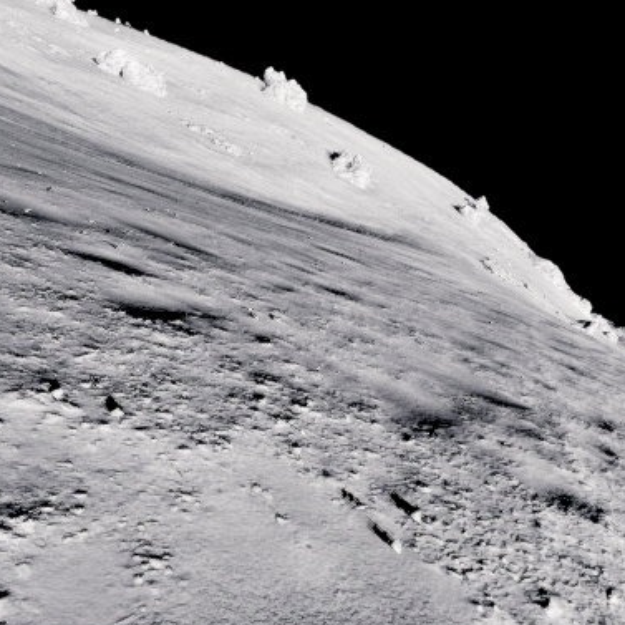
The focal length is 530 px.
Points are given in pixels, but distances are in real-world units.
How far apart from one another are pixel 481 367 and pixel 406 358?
168 cm

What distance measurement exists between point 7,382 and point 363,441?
6.08 ft

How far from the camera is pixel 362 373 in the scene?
4541 mm

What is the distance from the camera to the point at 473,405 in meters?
4.93

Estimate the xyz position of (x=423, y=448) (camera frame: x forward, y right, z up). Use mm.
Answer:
(3485, 756, -903)

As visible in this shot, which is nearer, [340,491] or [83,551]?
[83,551]

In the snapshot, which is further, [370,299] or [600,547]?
[370,299]

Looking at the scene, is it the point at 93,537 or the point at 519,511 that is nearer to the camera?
the point at 93,537

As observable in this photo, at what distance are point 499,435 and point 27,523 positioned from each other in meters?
3.61

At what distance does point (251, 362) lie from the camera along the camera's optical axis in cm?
380

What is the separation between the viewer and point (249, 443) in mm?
2727

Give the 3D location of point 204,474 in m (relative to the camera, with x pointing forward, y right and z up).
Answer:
(2.34, -0.44, -0.69)

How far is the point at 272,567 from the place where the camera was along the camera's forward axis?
1958 mm

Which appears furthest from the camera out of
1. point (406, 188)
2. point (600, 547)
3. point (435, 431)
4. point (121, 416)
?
point (406, 188)

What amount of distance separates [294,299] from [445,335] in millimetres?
2871

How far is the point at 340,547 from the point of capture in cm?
220

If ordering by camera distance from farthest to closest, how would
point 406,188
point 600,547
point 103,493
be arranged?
point 406,188 > point 600,547 > point 103,493

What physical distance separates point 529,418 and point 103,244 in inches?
179

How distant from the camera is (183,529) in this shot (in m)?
1.99

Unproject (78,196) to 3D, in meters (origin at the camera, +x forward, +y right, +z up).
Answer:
(7.27, -2.95, 1.51)

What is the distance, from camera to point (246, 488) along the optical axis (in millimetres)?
2358

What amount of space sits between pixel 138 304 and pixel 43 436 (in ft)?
6.37

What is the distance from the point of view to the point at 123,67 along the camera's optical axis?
54.9 meters
